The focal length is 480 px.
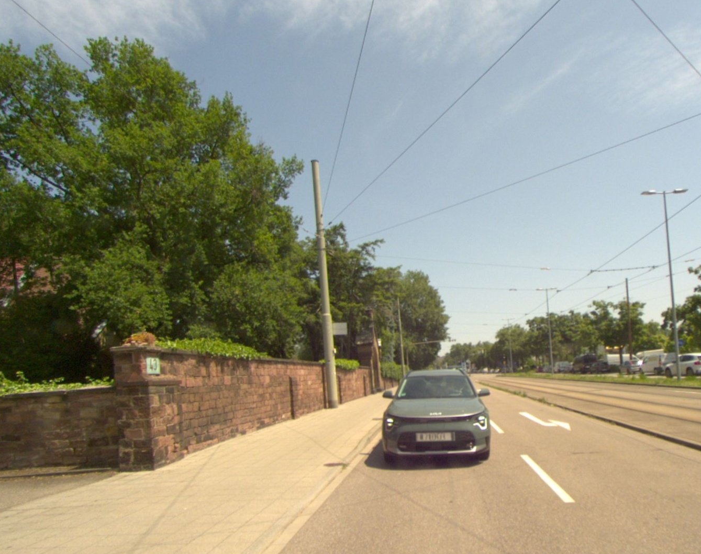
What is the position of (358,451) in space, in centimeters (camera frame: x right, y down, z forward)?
(19, 355, 946)

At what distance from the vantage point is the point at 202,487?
7.34 metres

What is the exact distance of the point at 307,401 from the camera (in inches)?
693

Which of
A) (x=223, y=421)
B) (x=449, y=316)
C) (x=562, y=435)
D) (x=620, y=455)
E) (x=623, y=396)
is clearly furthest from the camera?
(x=449, y=316)

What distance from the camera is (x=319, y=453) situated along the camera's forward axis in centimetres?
953

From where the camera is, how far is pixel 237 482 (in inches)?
296

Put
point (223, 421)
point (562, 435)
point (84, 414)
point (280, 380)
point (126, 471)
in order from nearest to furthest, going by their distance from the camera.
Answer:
point (126, 471) < point (84, 414) < point (562, 435) < point (223, 421) < point (280, 380)

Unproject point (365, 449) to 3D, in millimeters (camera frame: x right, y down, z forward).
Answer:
(340, 3566, 9613)

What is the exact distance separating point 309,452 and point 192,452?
7.40ft

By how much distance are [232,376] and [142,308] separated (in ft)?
35.7

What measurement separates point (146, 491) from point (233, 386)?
182 inches

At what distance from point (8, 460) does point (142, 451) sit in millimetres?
2630

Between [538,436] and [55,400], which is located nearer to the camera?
[55,400]

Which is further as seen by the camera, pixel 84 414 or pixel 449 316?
pixel 449 316

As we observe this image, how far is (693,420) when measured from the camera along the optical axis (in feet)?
33.4

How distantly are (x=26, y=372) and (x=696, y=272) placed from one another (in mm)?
46454

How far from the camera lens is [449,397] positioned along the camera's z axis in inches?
370

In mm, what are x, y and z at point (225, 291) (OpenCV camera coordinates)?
(-5936, 919, 26021)

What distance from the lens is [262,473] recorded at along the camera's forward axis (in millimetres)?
8020

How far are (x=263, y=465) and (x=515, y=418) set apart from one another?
8766 millimetres

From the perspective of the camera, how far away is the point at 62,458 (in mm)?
8931

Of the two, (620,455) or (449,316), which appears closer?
(620,455)

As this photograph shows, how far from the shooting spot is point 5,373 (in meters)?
25.2
